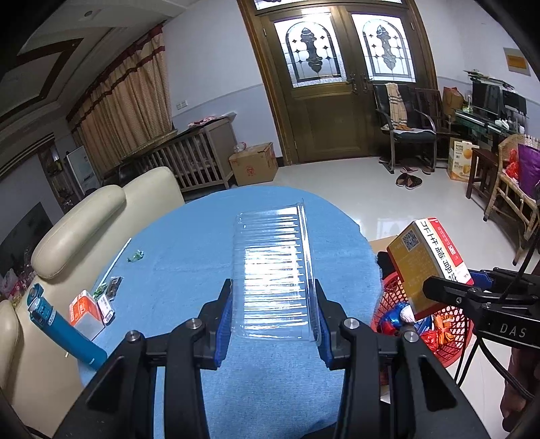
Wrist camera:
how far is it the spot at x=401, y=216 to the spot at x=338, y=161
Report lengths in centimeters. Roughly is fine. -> 132
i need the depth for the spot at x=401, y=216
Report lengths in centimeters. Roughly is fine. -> 133
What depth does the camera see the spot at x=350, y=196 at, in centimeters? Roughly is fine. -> 172
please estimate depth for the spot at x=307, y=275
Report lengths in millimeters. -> 107
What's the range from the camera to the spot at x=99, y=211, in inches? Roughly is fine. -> 24
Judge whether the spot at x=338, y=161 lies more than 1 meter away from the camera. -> Yes.
